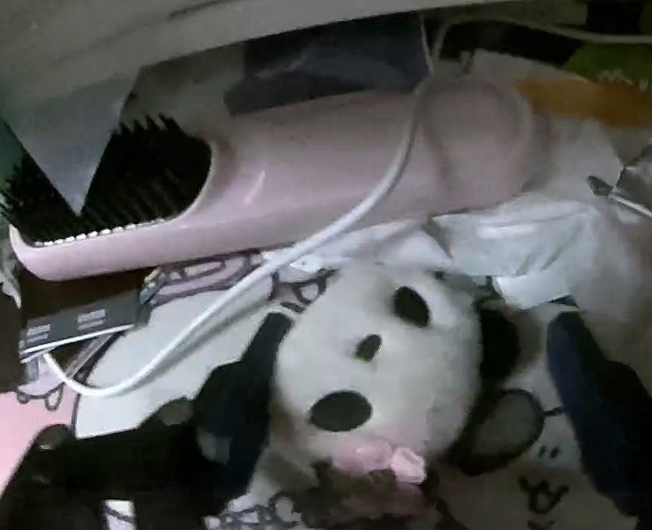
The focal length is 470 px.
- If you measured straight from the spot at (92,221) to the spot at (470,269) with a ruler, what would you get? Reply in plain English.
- Just about 0.120 meters.
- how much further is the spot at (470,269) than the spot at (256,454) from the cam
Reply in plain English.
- Depth difference is 0.031 meters.
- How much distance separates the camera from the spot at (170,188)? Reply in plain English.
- It's roughly 0.136 meters from the lens.
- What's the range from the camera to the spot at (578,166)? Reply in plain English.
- 0.126 meters or so.
